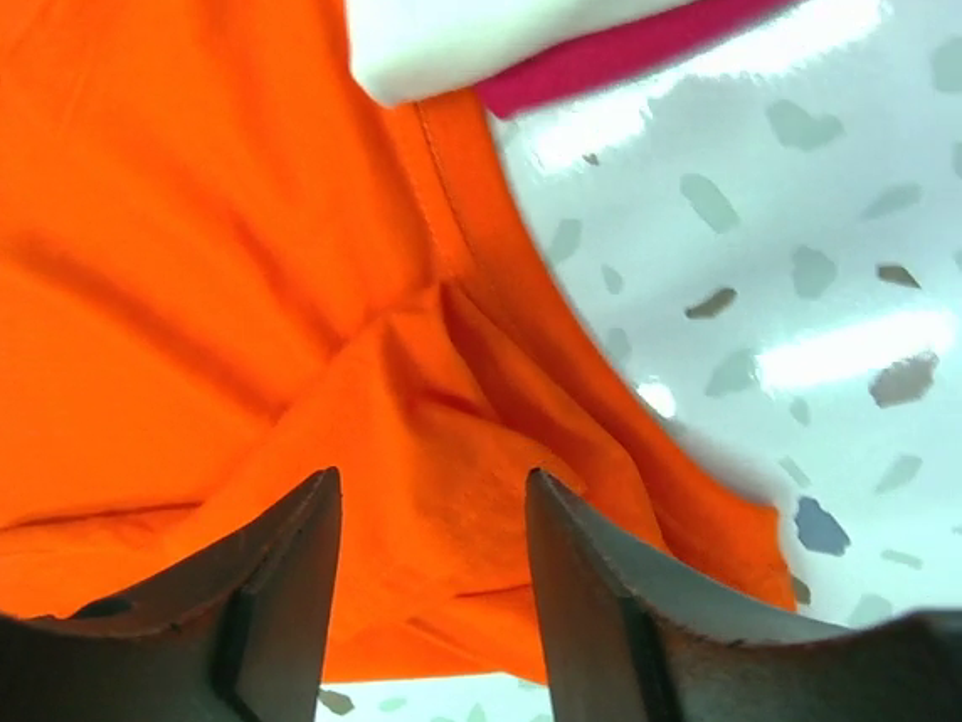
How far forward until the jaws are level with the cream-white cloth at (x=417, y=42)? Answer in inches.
3in

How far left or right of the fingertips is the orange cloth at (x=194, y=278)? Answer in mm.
Left 86mm

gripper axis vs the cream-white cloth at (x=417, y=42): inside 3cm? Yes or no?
No

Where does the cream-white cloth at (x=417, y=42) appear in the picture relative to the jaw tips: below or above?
Above

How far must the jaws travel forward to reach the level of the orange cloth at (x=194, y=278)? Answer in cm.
10cm

